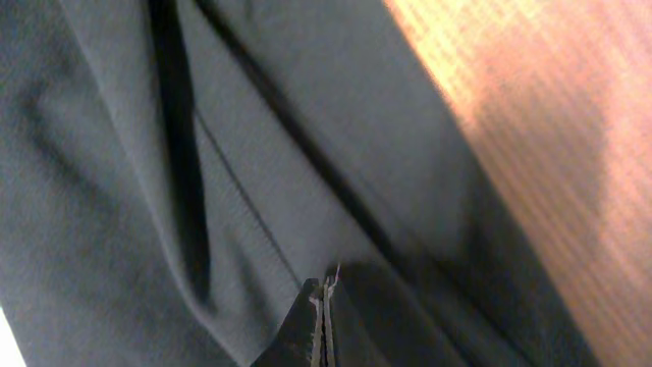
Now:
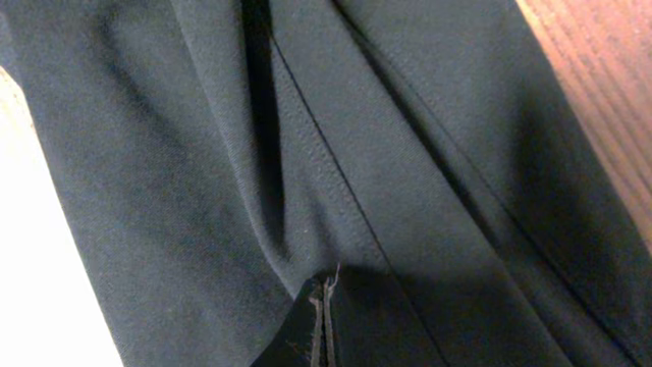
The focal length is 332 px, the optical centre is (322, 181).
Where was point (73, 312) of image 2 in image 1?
out of view
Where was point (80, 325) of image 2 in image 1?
out of view
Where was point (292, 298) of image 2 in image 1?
[228, 347]
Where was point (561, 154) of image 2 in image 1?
[468, 191]
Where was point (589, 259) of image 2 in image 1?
[498, 284]
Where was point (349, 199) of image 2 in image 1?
[277, 248]
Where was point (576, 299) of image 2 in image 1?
[490, 321]
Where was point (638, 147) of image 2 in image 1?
[533, 179]
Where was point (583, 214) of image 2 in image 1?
[491, 243]
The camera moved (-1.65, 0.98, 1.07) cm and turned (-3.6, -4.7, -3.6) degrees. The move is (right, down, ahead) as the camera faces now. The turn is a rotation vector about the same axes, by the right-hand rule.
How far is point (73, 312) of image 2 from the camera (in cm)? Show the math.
Same point in image 1: out of view, so can't triangulate
Depth ≈ 12.4 cm
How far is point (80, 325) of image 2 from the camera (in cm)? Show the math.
Same point in image 1: out of view, so can't triangulate
Depth ≈ 12.3 cm
